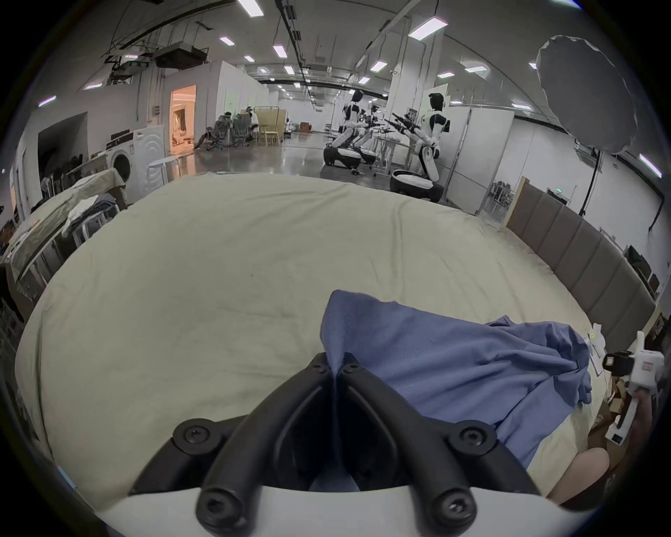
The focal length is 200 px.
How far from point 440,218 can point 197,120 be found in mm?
7669

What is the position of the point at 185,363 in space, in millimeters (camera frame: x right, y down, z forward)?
(-178, 111, 173)

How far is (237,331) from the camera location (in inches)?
8.83

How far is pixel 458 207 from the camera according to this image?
9.058ft

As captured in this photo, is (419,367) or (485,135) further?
(485,135)

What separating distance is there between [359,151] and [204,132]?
5.151 meters

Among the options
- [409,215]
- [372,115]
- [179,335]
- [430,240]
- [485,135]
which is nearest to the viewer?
[179,335]

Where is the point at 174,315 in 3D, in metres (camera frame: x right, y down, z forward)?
(-0.227, 0.065, 0.216)

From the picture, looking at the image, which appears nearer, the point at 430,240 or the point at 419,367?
the point at 419,367

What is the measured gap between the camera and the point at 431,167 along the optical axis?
2231 mm

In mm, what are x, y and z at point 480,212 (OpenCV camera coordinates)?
(2047, -807, 2265)

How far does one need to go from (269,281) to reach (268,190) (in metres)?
0.463

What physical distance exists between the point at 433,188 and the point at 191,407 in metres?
2.816

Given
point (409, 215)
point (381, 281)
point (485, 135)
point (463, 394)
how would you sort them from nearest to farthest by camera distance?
point (463, 394), point (381, 281), point (409, 215), point (485, 135)

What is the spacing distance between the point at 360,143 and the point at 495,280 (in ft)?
16.401

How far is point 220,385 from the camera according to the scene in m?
0.167

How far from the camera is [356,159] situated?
3.352m

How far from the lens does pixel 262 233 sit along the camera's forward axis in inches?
16.13

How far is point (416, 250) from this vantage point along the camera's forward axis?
46.1cm

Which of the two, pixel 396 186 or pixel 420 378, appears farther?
pixel 396 186

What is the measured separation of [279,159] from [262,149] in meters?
1.656

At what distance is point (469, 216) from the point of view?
2.944ft

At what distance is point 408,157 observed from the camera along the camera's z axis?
162.96 inches
